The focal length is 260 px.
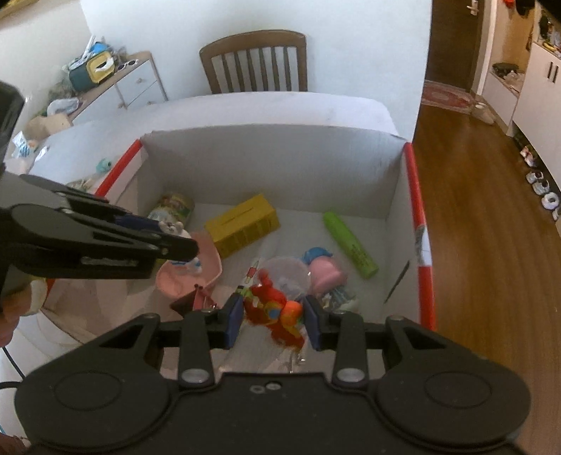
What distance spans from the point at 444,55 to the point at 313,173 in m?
2.794

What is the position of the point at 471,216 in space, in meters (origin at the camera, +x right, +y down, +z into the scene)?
(1.047, -0.071, 1.168)

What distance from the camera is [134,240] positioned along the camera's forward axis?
0.129m

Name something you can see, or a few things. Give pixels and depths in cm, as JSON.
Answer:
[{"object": "wooden chair", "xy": [254, 61], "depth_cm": 101.8}, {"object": "pink dish", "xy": [188, 273], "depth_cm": 25.0}, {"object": "small teal toy", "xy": [102, 165], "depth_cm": 41.0}]

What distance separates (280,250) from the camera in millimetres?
272

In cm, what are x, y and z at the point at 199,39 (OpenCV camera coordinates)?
(-36.7, -87.8, 95.0)

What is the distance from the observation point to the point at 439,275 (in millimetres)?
1009

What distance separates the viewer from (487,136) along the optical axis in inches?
63.05

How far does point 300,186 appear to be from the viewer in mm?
275

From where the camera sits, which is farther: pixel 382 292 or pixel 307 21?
pixel 307 21

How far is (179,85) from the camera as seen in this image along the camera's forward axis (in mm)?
1162

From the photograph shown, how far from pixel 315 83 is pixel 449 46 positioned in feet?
6.533

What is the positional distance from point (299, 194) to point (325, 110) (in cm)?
24.7

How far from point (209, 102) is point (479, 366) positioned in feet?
1.978

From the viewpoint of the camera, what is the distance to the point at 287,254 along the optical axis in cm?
26.8

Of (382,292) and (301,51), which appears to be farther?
(301,51)

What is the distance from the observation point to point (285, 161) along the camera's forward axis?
25.4 centimetres

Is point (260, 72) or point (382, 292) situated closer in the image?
point (382, 292)
